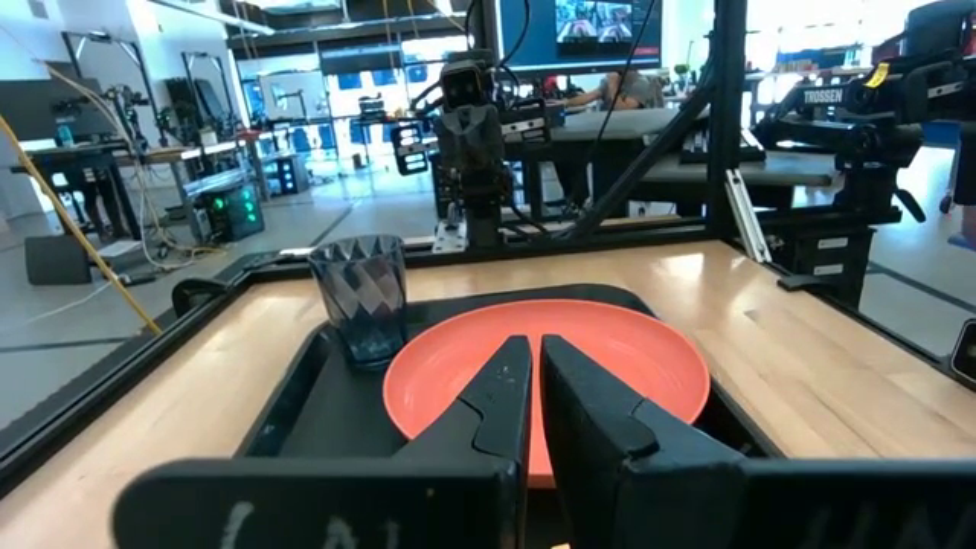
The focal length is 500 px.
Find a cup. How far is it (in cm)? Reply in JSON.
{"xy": [357, 264], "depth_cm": 45.2}
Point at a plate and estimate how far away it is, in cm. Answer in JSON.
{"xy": [642, 349], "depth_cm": 43.4}
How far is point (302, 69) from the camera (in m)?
5.391
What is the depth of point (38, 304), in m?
3.375
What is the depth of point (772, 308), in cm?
52.6
